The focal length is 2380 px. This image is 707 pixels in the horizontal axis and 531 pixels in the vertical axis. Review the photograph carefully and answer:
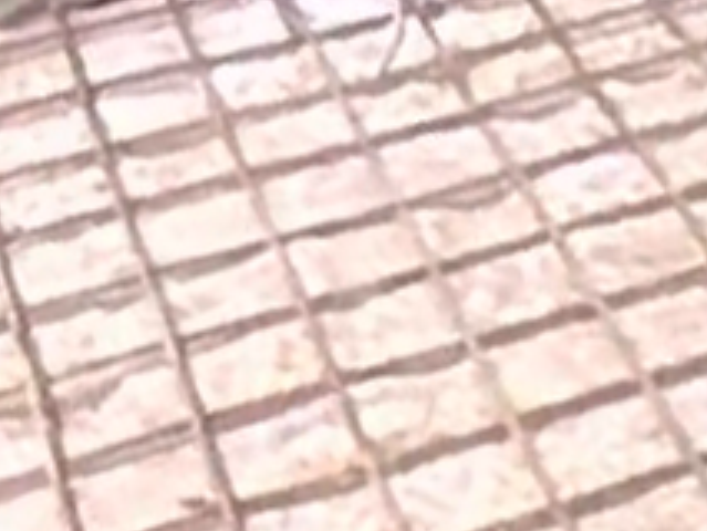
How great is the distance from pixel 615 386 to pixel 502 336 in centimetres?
6.1

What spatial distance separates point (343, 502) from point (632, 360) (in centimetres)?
13.3

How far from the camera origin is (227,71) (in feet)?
3.83

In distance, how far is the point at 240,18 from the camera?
4.015 ft

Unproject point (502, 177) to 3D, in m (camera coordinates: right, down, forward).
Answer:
(0.067, -0.039, 1.067)

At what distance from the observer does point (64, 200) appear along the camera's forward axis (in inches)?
44.33

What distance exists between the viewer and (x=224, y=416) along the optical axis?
3.152ft

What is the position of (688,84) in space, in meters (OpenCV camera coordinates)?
(0.156, -0.085, 1.103)

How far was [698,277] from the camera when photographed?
98.2 cm

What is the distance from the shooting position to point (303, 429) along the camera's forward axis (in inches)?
37.15

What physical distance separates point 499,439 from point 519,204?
161 mm

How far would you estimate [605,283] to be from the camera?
99.4 cm

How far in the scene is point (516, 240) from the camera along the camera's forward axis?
1.02 metres

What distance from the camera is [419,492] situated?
2.957 feet

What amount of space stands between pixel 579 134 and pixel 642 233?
0.10 metres

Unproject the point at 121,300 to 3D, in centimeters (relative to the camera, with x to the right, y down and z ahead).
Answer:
(-9.7, 1.5, 102.8)
